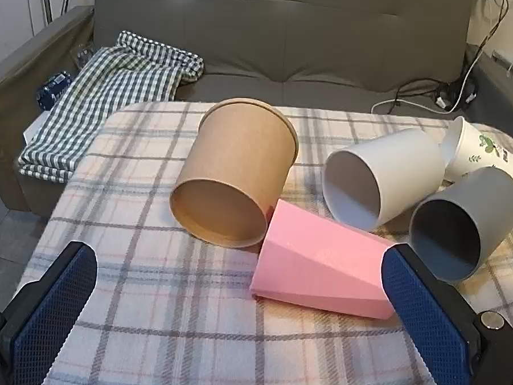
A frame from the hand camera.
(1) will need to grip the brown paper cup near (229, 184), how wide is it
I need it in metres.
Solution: About 0.071 m
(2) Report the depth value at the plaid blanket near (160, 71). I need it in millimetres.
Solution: About 820 mm
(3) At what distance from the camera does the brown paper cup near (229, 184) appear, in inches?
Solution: About 8.7 in
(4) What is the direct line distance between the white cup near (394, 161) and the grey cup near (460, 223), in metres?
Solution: About 0.099 m
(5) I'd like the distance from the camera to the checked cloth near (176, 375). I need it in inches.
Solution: About 7.0 in
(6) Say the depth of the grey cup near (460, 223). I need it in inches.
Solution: About 10.5 in
